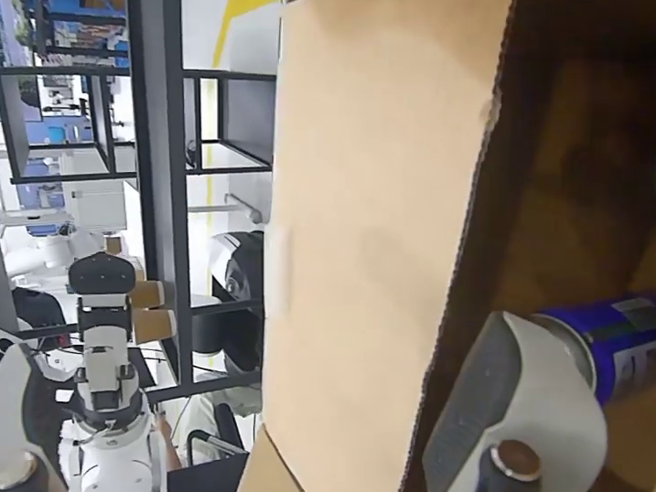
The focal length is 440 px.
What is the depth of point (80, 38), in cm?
252.8
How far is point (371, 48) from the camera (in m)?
0.132
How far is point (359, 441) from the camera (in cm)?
17.8
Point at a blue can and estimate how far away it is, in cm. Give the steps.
Pixel: (645, 343)
Edge pixels: (614, 300), (648, 386)
Size in the image = √((648 - 614)² + (386 - 300)²) = 92 px
Physical size ≈ 3.2 cm
Depth = focal length · physical size / size in the image = 440 · 3.2 / 92 = 15.3 cm
